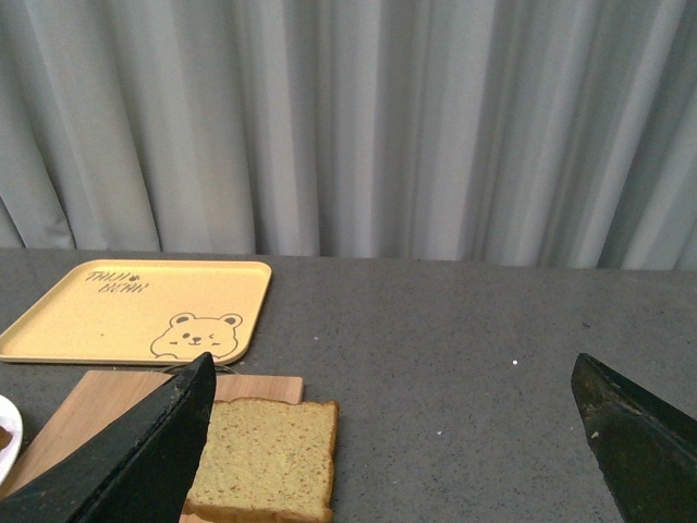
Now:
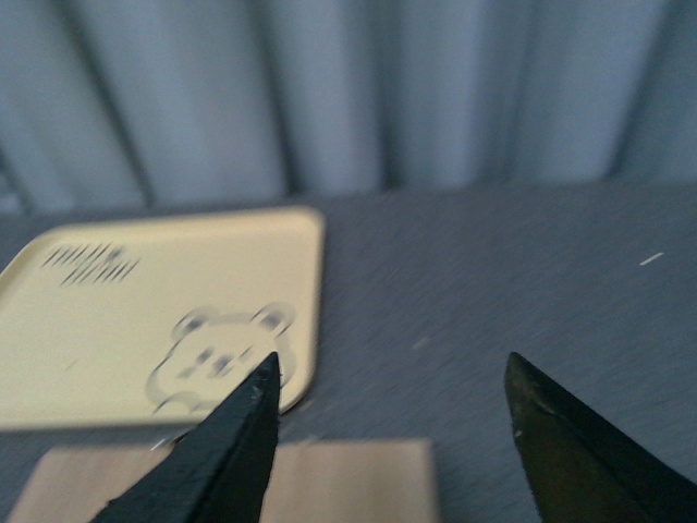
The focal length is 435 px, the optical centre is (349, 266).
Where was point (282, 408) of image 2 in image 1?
[228, 361]
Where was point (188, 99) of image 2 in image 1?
[200, 187]
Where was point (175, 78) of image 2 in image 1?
[194, 174]
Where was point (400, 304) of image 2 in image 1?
[309, 318]
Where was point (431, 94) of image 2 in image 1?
[351, 200]
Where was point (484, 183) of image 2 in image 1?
[382, 258]
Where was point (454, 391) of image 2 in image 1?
[327, 360]
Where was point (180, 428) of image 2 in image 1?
[167, 367]
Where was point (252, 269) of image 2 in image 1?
[223, 293]
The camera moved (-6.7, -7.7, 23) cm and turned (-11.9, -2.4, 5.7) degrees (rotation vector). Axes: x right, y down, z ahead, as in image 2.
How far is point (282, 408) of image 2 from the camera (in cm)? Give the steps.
Same point in image 1: (228, 361)
Lens distortion: small
With the camera's turn undone = (228, 361) rotated by (11.9, 2.4, -5.7) degrees = (255, 279)
Shift in y = 279 - 408 = -129 px
Pixels from centre = 279 - 266 = 13 px
Depth = (focal length · move down - pixels from centre · move ahead) / shift = (435 · (-7.7) - 13 · 23) / (-129) = (-3349.5 - 299) / (-129) = -3648.5 / (-129) = 28.3 cm
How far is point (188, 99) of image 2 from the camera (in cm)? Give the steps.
Same point in image 1: (200, 187)
Lens distortion: small
With the camera's turn undone = (200, 187) rotated by (11.9, 2.4, -5.7) degrees = (200, 106)
Shift in x = 200 - 188 = 12 px
Pixels from centre = 200 - 349 = -149 px
Depth = (focal length · move right - pixels from centre · move ahead) / shift = (435 · (-6.7) - (-149) · 23) / 12 = (-2914.5 - (-3427)) / 12 = 512.5 / 12 = 42.7 cm
